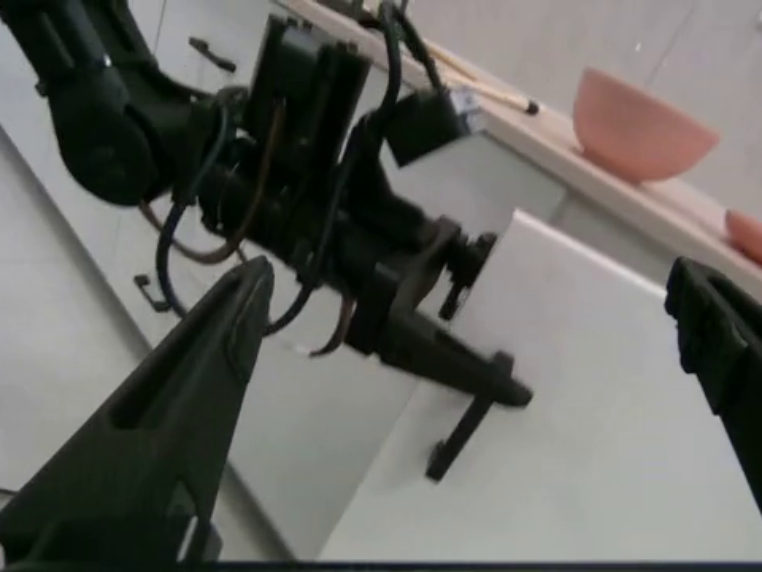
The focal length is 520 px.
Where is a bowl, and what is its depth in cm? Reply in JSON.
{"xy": [642, 140], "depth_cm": 46.2}
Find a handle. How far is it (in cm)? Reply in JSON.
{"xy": [197, 45], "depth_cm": 82.0}
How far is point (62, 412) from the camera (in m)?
0.878
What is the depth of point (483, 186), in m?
0.507
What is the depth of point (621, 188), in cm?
41.7
